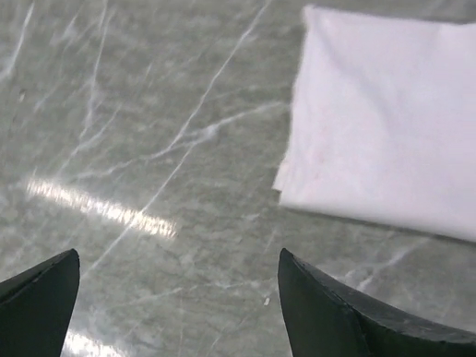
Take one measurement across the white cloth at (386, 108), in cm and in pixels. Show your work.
Real size ≈ 20.1 cm
Edge pixels: (374, 221), (396, 19)
Apparent size = √((396 - 374)² + (221 - 19)²) = 203 px
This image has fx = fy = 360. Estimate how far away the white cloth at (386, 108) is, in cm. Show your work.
Depth = focal length × real size / apparent size = 360 × 20.1 / 203 = 35.6 cm
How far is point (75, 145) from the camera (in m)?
0.408
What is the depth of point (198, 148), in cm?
38.8
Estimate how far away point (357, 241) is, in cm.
34.8
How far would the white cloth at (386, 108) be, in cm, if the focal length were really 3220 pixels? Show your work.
Depth = focal length × real size / apparent size = 3220 × 20.1 / 203 = 318.8 cm
